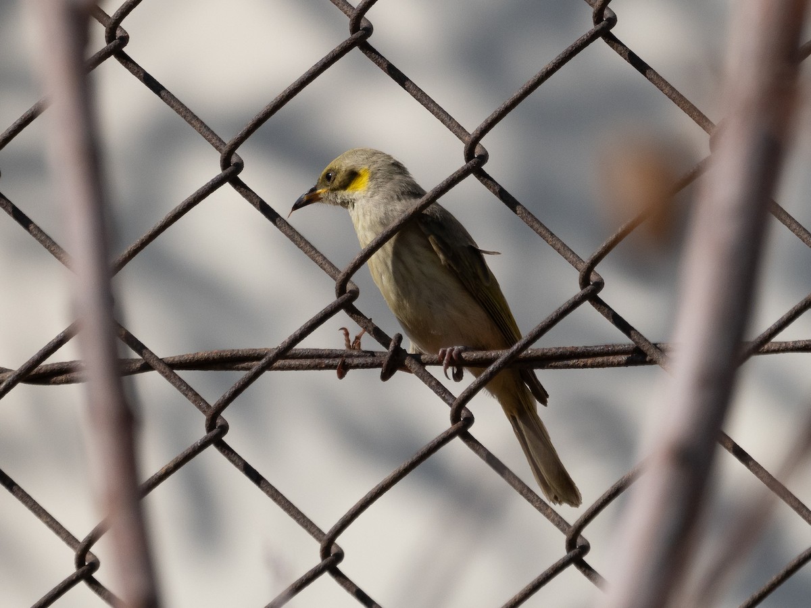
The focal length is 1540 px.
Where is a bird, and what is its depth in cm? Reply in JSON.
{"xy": [441, 291], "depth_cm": 45.4}
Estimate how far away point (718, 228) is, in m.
0.205
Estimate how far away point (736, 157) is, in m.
0.206
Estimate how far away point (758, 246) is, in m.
0.205
